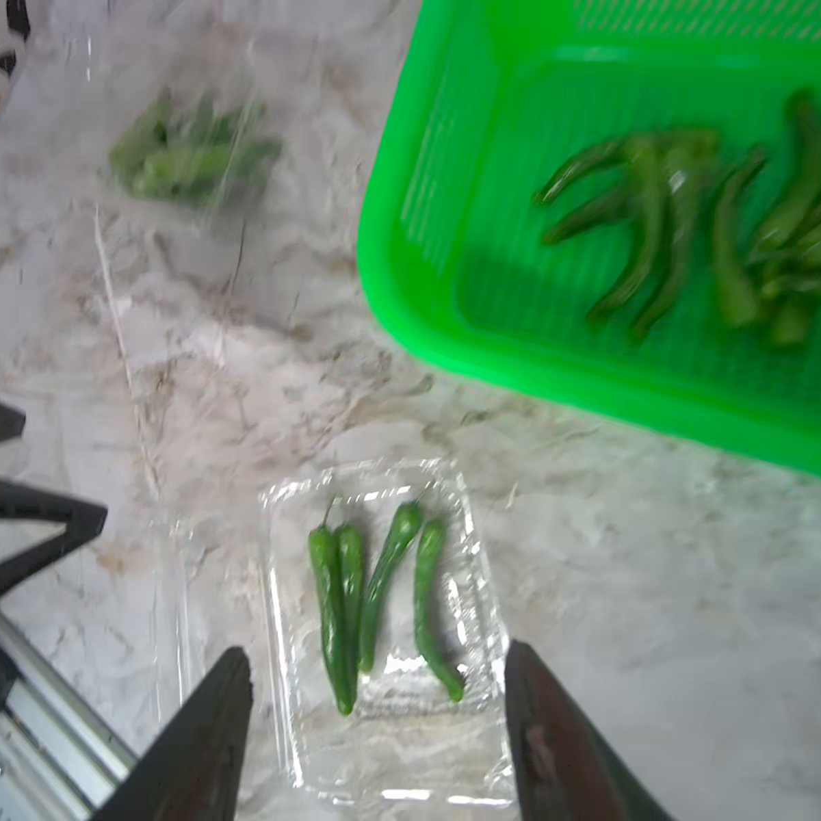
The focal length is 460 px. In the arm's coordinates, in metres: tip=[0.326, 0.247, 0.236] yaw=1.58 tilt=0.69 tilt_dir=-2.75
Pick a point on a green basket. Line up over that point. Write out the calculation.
Green basket: at (526, 78)
Where the gripper would land: (476, 548)
Error right in the picture ~ 0.042 m
Error up in the picture ~ 0.296 m
Picture right, in the arm's axes = (cos(yaw), sin(yaw)) = (cos(1.58), sin(1.58)) = (-0.009, 1.000)
Picture up, in the arm's axes = (-sin(yaw), cos(yaw)) = (-1.000, -0.009)
Move = error right * picture right + error up * picture up = 0.042 * (-0.009, 1.000) + 0.296 * (-1.000, -0.009) = (-0.296, 0.039) m
Goal = tip + move = (0.326, 0.247) + (-0.296, 0.039) = (0.030, 0.286) m
Distance to move = sqrt((-0.296)**2 + 0.039**2) = 0.299 m
Lined up before the move (within 0.02 m)? 0.299 >= 0.02, so no
